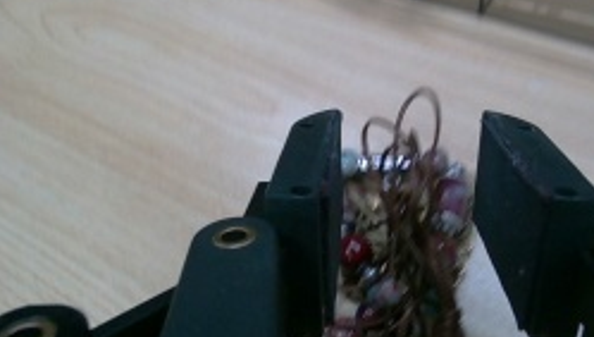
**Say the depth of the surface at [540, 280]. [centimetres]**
About 7.4 cm.

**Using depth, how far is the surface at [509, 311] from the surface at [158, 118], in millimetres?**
About 127 mm.

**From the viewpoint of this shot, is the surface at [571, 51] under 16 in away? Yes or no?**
Yes.

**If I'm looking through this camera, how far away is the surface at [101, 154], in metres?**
About 0.180 m.

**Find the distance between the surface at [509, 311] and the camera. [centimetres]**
About 12.3 cm.

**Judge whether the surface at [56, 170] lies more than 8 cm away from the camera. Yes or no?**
Yes.

